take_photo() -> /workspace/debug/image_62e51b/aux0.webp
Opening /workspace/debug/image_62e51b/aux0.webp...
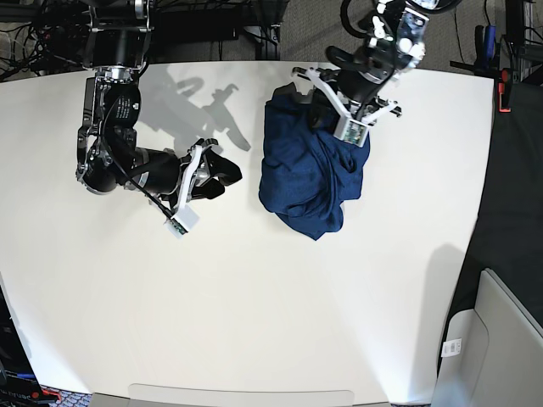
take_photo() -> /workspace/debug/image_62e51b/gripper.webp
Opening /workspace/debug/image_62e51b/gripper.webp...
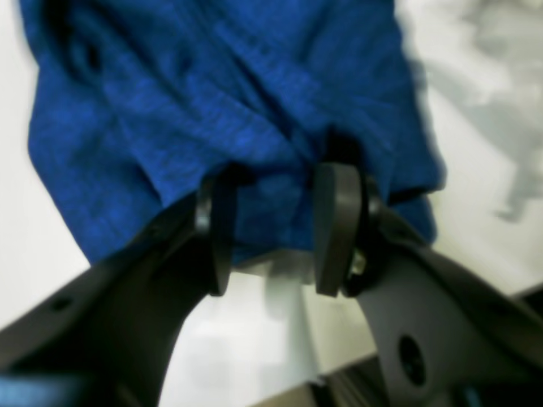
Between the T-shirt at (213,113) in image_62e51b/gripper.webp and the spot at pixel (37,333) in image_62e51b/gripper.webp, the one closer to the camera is the spot at pixel (37,333) in image_62e51b/gripper.webp.
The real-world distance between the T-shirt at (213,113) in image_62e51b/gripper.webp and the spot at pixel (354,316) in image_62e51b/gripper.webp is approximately 0.118 meters.
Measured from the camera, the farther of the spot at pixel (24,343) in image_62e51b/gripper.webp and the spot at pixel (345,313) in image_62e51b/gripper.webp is the spot at pixel (345,313) in image_62e51b/gripper.webp.
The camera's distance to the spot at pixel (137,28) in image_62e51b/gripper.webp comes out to 0.131 meters.
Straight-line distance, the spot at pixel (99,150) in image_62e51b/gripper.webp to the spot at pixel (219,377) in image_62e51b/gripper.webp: 0.117 meters.
